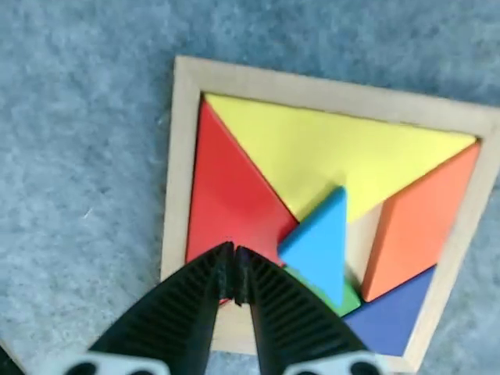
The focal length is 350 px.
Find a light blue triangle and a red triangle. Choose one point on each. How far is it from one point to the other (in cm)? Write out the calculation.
Light blue triangle: pixel (320, 243), depth ≈ 13.4 cm
Red triangle: pixel (226, 196), depth ≈ 13.2 cm
Difference in the image plane ≈ 4.0 cm
Depth difference = 13.4 - 13.2 = 0.2 cm
Straight-line distance = √(difference in the image plane² + depth difference²) = √(4.0² + 0.2²) = 4.0 cm
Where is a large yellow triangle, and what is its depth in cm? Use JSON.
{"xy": [328, 149], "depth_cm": 12.6}
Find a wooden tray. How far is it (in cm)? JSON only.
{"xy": [181, 156], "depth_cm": 12.7}
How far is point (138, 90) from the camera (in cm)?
12.8
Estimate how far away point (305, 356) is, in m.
0.079
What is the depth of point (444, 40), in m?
0.122
